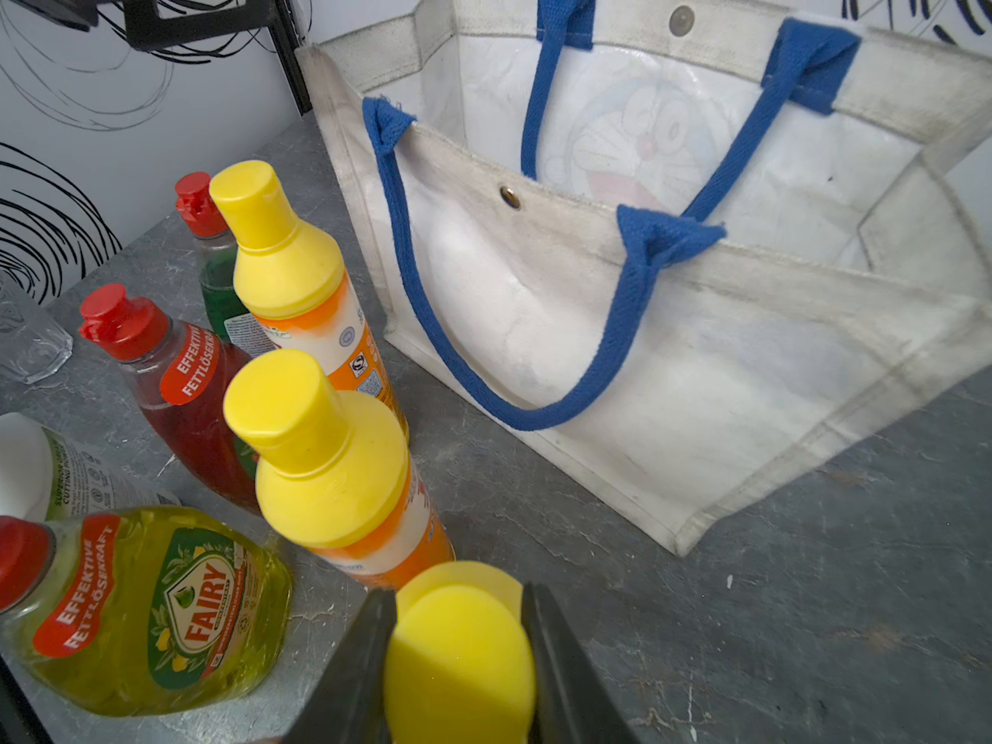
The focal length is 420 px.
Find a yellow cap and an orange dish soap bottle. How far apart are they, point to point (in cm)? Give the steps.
Yellow cap: pixel (458, 677), depth ≈ 7.3 cm
Orange dish soap bottle: pixel (292, 285), depth ≈ 19.5 cm
Difference in the image plane ≈ 11.6 cm
Depth difference = 19.5 − 7.3 = 12.2 cm
Distance = √(difference in the image plane² + depth difference²) = √(11.6² + 12.2²) = 16.8 cm
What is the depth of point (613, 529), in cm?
30.9
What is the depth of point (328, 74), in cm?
23.8
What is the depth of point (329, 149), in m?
0.272
